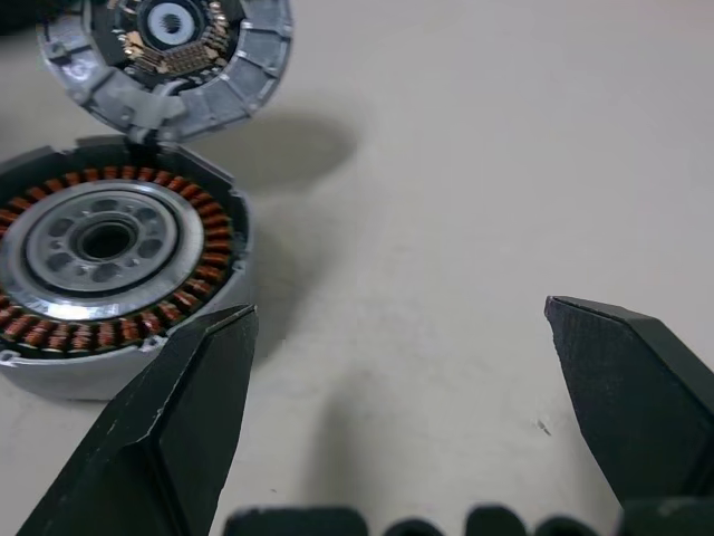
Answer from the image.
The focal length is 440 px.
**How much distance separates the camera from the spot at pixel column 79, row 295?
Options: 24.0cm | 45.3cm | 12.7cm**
12.7cm

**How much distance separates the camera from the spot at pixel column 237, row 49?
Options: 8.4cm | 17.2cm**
17.2cm

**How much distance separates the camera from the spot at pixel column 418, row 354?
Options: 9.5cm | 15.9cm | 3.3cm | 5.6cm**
15.9cm

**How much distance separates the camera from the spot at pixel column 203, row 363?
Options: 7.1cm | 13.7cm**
7.1cm

